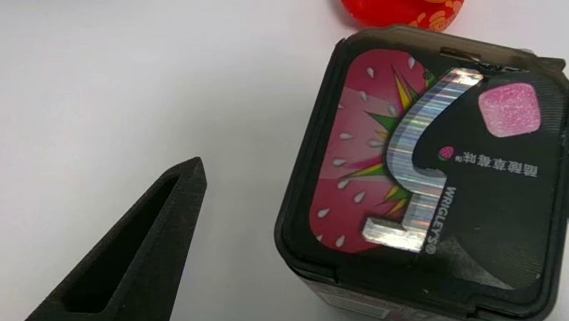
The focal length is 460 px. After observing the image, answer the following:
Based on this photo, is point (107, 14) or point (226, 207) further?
point (107, 14)

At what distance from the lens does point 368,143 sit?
0.072m

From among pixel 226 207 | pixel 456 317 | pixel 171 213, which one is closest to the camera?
pixel 456 317

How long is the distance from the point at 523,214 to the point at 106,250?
0.072 metres

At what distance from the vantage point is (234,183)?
0.530 ft

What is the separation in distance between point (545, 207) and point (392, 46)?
0.117 feet

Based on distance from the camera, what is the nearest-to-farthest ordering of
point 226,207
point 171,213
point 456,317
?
point 456,317, point 171,213, point 226,207

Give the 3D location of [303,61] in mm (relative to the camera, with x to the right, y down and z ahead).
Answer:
(8, -37, 176)

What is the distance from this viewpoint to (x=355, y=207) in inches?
2.70

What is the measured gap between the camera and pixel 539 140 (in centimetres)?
6.8

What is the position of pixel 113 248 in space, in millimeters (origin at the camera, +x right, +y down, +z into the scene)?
(-32, 17, 90)

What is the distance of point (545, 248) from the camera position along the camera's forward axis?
0.062m

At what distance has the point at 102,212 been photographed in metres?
0.165

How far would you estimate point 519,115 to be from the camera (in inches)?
2.74

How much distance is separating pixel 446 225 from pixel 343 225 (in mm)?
15

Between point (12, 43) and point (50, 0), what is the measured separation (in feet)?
0.077

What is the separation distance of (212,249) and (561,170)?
0.371 feet

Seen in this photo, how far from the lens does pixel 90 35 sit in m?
0.196

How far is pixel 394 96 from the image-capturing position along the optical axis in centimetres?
7.4

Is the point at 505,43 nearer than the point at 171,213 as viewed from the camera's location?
No

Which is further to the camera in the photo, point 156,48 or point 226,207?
point 156,48

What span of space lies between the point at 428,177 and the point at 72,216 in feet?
0.447

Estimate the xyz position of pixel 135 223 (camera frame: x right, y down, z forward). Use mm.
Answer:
(-29, 13, 96)
